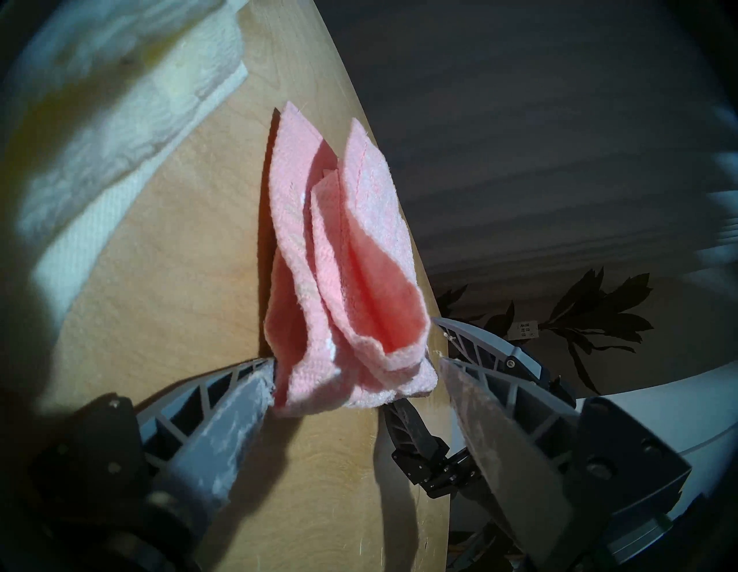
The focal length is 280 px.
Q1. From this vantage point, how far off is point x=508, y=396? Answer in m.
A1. 0.080 meters.

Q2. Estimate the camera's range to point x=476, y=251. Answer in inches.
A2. 46.4 inches.

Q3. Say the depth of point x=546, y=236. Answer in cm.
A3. 107.0 centimeters.

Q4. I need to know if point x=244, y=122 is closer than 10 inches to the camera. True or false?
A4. True.

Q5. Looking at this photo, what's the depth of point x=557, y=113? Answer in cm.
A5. 70.8 centimeters.

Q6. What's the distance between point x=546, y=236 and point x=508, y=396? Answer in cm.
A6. 122.9 centimeters.

